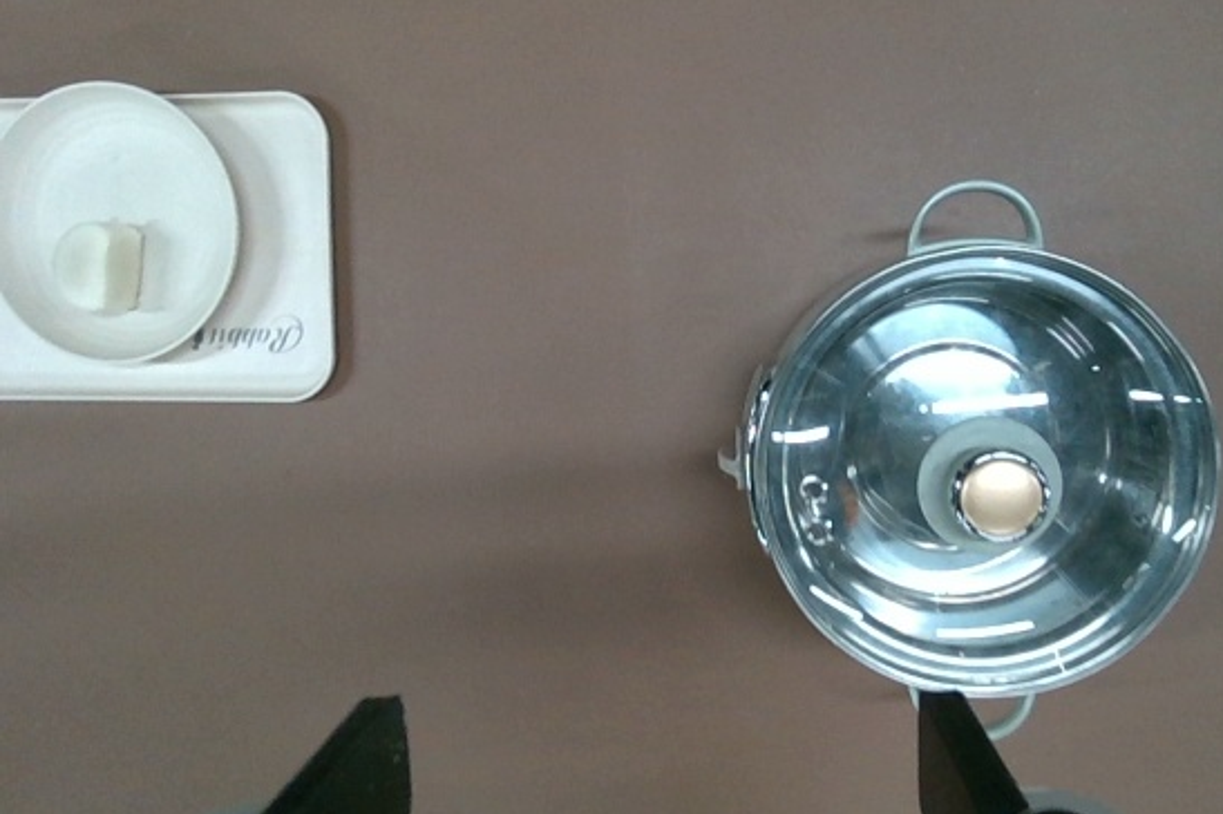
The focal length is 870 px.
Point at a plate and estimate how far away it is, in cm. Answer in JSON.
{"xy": [101, 155], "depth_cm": 63.3}
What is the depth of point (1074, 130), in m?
0.560
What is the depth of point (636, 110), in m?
0.590
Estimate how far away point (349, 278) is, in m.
0.623
